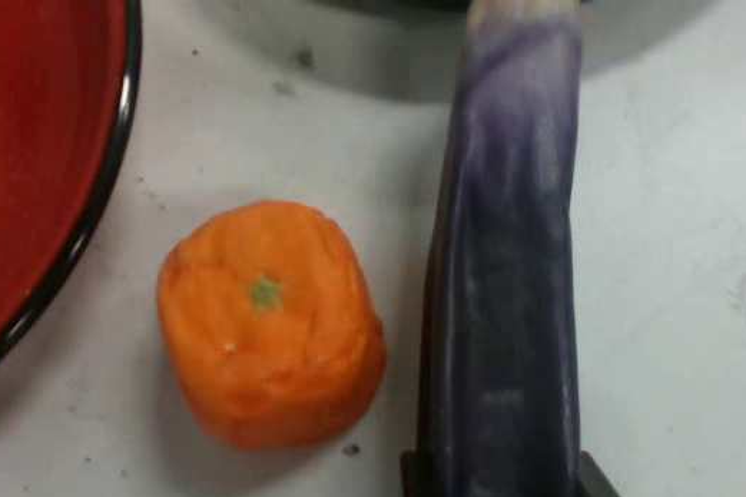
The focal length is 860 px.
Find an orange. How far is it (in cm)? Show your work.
Pixel: (271, 344)
Edge pixels: (172, 363), (369, 294)
Apparent span = sqrt((369 - 172)**2 + (363 - 294)**2) = 209 px
Actual span ~ 4.9 cm
Depth = focal length * actual span / apparent span = 860 * 4.9 / 209 = 20.2 cm
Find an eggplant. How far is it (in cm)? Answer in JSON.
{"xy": [507, 330], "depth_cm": 17.7}
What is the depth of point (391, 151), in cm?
25.6
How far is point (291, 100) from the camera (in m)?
0.26
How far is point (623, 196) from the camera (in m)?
0.25
